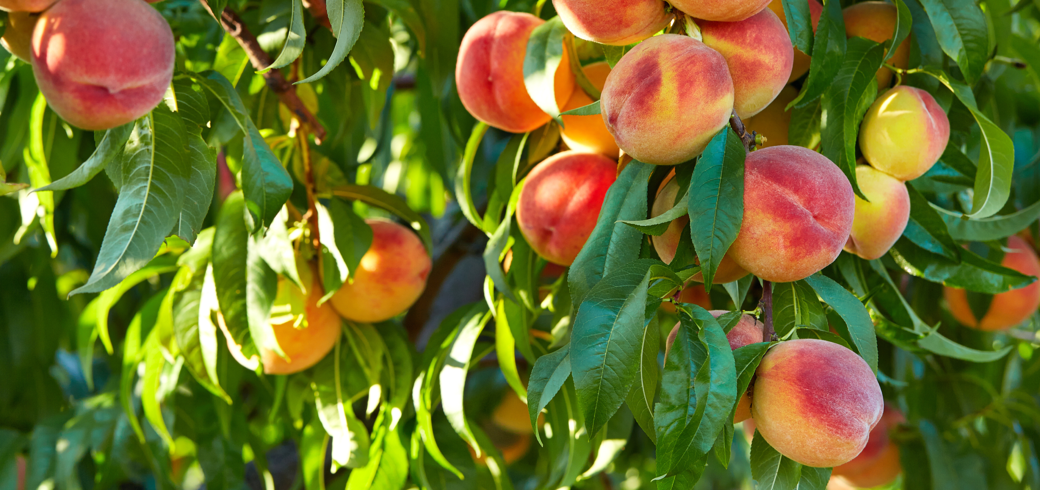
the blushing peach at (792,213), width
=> 7.3 cm
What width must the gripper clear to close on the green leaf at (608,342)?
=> 3.5 cm
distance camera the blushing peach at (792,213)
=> 54.3 cm
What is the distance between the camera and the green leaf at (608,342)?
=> 52.8 cm
